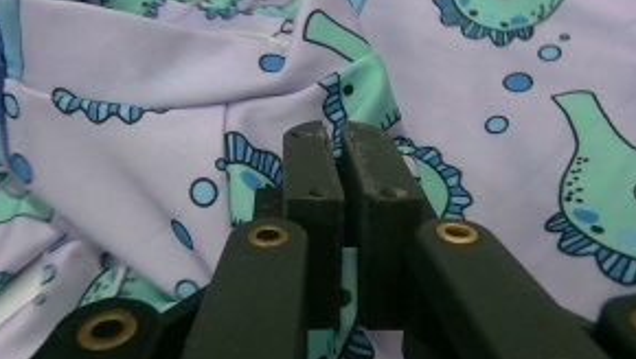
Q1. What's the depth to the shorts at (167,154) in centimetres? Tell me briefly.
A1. Around 12.7 cm.

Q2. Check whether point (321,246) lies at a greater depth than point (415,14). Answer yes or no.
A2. No.

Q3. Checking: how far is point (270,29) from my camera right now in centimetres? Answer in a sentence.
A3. It's about 16.9 cm away.

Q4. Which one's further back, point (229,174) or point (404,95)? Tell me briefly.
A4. point (404,95)

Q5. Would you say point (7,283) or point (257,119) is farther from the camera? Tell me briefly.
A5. Point (7,283).

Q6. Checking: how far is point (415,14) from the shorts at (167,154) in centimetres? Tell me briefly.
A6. approx 9.7 cm

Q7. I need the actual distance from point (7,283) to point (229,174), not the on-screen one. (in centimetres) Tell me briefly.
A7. Close to 9.0 cm.

